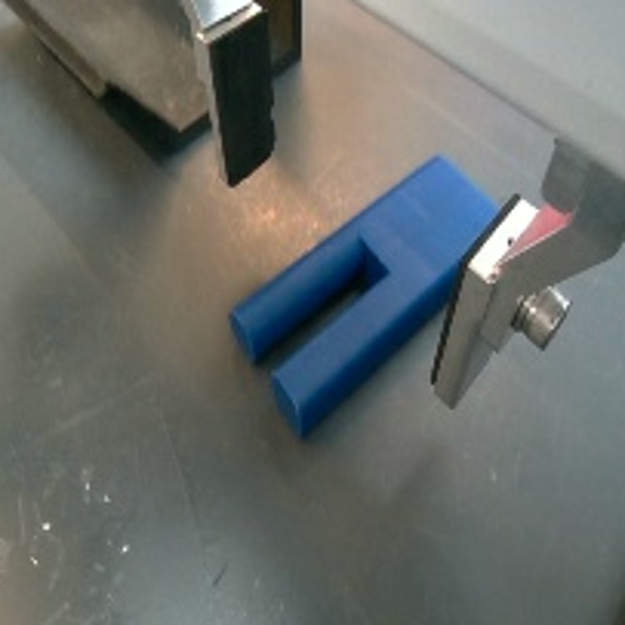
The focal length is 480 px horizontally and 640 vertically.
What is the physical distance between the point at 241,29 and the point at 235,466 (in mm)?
107

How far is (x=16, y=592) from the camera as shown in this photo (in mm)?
129

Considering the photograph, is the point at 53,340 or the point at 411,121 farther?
the point at 411,121

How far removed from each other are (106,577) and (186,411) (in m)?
0.043

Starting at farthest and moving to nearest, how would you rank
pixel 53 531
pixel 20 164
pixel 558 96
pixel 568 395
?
pixel 20 164
pixel 568 395
pixel 53 531
pixel 558 96

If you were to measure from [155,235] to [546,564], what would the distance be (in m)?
0.161

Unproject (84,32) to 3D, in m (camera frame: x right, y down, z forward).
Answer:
(-0.112, -0.103, 0.241)

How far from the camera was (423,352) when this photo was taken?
0.169m

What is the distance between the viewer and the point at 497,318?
0.378 ft

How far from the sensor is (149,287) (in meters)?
0.179

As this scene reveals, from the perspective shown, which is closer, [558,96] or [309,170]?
[558,96]

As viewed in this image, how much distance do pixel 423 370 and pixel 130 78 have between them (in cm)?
16.7

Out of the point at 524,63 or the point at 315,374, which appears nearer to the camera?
the point at 524,63

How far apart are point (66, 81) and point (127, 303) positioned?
0.369 feet

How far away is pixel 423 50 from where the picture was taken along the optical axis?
257mm

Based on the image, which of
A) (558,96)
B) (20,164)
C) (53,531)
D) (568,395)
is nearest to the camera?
(558,96)

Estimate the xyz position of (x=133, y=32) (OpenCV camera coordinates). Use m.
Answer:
(-0.088, -0.104, 0.243)

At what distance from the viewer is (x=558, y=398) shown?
0.162 m

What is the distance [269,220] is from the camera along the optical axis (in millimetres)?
196

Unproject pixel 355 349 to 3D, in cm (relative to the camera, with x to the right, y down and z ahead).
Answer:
(1.4, 0.9, 15.1)

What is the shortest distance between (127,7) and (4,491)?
0.632 feet

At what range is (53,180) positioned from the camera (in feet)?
0.669

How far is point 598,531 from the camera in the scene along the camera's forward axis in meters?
0.141
